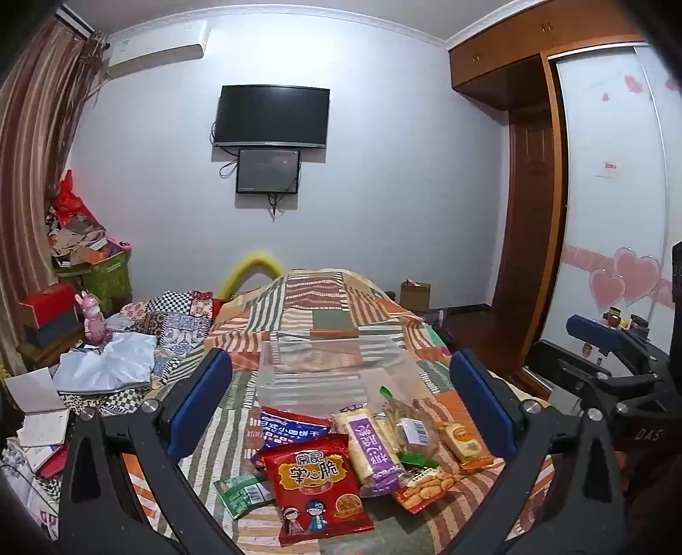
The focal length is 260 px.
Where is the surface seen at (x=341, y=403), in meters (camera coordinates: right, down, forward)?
(-0.001, 0.214, 0.404)

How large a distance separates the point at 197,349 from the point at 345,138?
5.146 ft

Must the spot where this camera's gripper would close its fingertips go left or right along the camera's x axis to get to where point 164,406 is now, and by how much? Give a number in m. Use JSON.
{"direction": "left", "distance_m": 0.057}

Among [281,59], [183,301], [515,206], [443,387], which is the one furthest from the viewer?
[515,206]

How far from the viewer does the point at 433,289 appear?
2.150m

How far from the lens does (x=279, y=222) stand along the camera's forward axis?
5.478ft

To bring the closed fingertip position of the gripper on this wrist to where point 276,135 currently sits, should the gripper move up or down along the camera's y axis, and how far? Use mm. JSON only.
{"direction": "up", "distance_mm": 905}

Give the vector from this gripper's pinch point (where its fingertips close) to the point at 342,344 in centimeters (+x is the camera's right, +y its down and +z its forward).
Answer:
(0.3, 12.6, 47.4)

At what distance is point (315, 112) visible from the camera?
1.452 m

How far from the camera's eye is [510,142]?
1857 mm

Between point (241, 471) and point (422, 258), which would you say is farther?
point (422, 258)

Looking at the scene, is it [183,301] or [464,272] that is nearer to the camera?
[183,301]

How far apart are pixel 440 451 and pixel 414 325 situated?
457 millimetres

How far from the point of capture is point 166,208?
1424 mm

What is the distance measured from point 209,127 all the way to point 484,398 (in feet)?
6.139

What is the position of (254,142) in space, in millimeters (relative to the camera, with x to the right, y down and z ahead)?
(-540, -822, 1411)

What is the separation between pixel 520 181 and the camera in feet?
6.027

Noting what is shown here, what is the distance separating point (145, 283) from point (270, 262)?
971 mm

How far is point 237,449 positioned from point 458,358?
1.104 ft

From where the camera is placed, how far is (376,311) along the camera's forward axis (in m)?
0.782

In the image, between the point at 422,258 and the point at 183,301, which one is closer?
the point at 183,301

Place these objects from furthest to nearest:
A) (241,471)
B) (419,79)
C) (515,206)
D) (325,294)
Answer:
(515,206)
(419,79)
(325,294)
(241,471)

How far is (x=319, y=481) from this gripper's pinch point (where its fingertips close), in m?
0.170

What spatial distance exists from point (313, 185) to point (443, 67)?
1601mm

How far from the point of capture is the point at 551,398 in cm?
68.7

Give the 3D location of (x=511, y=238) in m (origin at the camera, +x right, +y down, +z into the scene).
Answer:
(1.549, -0.337, 2.022)

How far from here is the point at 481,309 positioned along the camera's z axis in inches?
92.39
